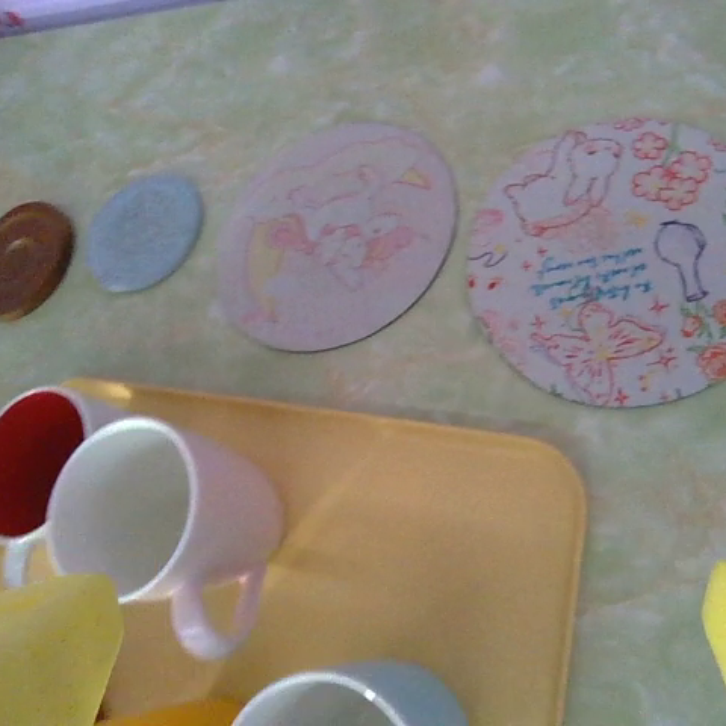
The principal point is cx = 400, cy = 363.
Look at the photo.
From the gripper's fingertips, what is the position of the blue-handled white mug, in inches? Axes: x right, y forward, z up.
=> [-0.5, 4.2, -3.0]
